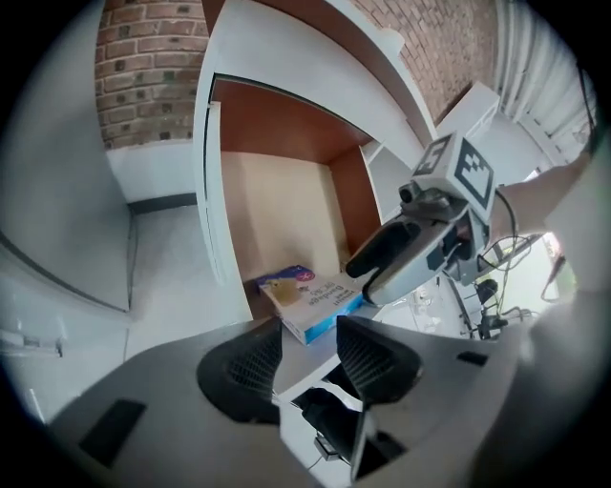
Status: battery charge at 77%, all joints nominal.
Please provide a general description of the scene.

A wide-angle view shows an open compartment with reddish-brown sides and a pale base, in which a printed carton lies. A gripper with dark fingers occupies the foreground, while a second gripping device bearing black-and-white markers reaches in from the right. Brick-patterned walls and pale surfaces are visible in the background.

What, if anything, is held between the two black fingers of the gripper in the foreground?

Nothing appears to be held.

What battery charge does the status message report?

77%

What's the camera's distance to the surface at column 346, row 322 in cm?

about 10 cm

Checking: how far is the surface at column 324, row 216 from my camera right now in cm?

about 32 cm

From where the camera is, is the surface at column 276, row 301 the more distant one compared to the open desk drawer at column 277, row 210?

no

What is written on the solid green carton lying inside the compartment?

The carton is not solid green; it is mostly white with blue areas, and its printing is not clearly legible.

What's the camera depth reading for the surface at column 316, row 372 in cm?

about 9 cm

